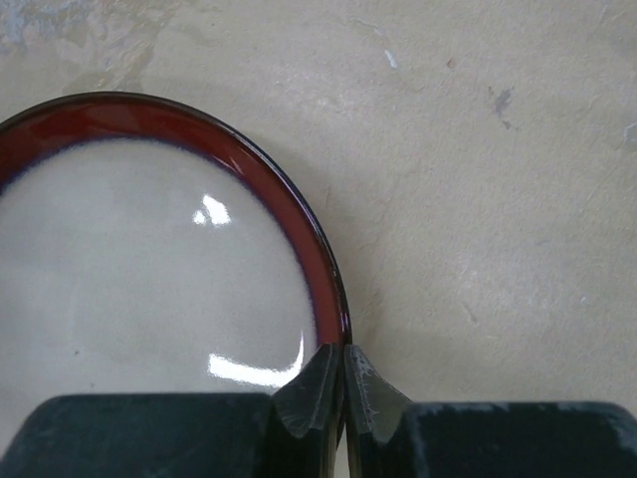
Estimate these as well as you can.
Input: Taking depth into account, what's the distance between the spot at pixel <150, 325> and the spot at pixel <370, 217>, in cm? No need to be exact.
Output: 11 cm.
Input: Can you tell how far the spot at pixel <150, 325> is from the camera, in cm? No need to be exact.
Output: 19 cm.
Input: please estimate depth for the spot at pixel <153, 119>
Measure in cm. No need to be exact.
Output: 18 cm.
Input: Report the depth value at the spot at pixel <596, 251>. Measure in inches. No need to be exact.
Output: 7 in.
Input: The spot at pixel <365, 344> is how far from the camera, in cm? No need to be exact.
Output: 19 cm.
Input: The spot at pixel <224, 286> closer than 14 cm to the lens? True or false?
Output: False.
